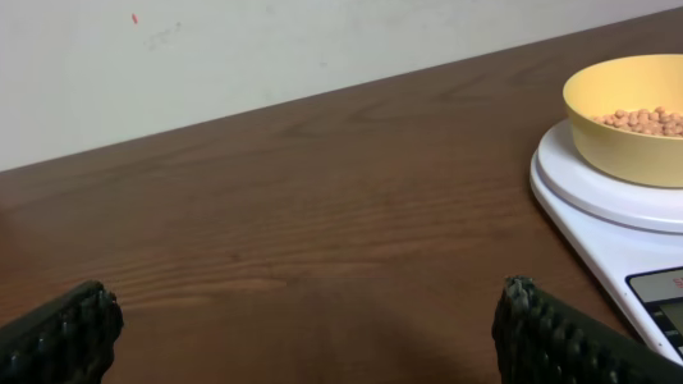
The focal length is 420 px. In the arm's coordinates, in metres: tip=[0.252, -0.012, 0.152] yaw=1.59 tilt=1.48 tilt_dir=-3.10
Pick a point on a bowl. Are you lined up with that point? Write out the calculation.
Bowl: pixel (669, 81)
Spot straight below the gripper: below the picture
Offset right in the picture ≈ 0.254 m
Offset up in the picture ≈ 0.228 m
Picture right, in the arm's axes = (cos(yaw), sin(yaw)) = (cos(1.59), sin(1.59)) = (-0.019, 1.000)
Picture up, in the arm's axes = (-sin(yaw), cos(yaw)) = (-1.000, -0.019)
Move = offset right · picture right + offset up · picture up = 0.254 · (-0.019, 1.000) + 0.228 · (-1.000, -0.019) = (-0.233, 0.250) m
Target = tip + move = (0.252, -0.012) + (-0.233, 0.250) = (0.019, 0.238) m
Length of the move = √((-0.233)² + 0.250²) = 0.342 m
Lined up (within 0.02 m)? 0.342 ≥ 0.02, so no
